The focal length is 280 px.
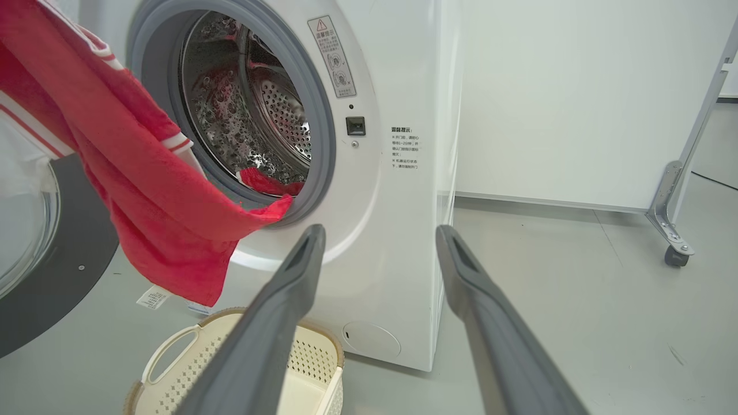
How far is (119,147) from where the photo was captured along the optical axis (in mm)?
218

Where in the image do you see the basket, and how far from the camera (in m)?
(189, 362), 0.467 m

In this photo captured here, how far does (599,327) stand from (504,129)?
1.739 feet

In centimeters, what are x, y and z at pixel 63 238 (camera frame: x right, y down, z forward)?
(-41.7, 1.9, 37.3)

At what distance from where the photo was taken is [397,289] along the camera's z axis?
415mm

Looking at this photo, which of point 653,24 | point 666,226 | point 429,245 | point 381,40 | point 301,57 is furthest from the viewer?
point 666,226

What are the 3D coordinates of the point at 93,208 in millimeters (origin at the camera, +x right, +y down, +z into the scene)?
(-399, -25, 402)

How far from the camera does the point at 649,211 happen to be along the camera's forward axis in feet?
2.544

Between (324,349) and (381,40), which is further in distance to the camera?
(324,349)

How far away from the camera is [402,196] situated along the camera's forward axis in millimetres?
329

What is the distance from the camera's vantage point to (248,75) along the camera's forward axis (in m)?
0.711

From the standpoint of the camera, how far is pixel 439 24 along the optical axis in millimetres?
232

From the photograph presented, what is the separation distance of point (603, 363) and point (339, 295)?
0.512m

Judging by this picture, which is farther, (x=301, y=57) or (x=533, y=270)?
(x=533, y=270)

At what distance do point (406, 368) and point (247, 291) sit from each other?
1.105ft

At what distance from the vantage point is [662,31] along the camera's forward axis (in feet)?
1.836

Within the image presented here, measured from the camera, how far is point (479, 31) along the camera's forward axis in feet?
2.207

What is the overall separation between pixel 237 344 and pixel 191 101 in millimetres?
558
